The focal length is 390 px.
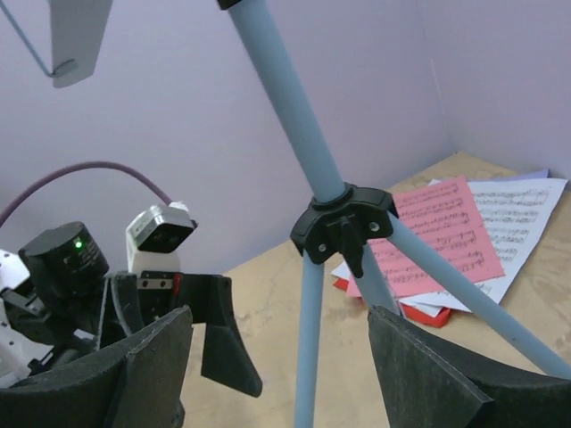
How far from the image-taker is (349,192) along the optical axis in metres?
0.222

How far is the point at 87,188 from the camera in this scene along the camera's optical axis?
0.733 metres

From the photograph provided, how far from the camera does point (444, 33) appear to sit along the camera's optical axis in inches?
27.45

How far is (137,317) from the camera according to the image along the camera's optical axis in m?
0.303

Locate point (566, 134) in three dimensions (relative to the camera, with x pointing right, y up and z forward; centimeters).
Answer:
(39.8, 11.3, 54.5)

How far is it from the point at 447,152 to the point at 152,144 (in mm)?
618

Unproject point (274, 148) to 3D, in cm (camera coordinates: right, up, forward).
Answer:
(-2.2, 13.0, 77.4)

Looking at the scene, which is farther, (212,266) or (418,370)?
(212,266)

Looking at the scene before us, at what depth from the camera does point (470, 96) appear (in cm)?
70.9

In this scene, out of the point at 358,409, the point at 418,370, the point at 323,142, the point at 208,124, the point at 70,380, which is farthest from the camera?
the point at 208,124

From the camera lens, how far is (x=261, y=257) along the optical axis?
81.9 cm

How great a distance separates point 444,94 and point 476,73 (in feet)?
0.391

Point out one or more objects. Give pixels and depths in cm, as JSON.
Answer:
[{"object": "red folder", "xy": [427, 314], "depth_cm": 49.2}, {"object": "tripod hub", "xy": [341, 218], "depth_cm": 21.5}]

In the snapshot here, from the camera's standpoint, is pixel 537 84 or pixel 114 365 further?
pixel 537 84

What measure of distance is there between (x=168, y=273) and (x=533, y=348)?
0.297 metres

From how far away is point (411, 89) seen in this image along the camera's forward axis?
78.6cm

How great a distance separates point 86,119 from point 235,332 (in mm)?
523

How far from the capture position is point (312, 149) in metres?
0.209
